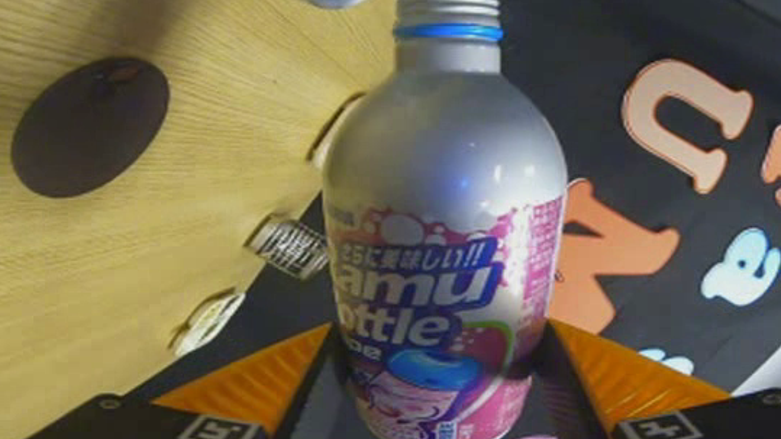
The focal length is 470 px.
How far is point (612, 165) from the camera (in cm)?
87.9
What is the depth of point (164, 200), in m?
0.33
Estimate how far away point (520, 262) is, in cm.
10.9
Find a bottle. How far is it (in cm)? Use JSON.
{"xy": [445, 161], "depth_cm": 10.1}
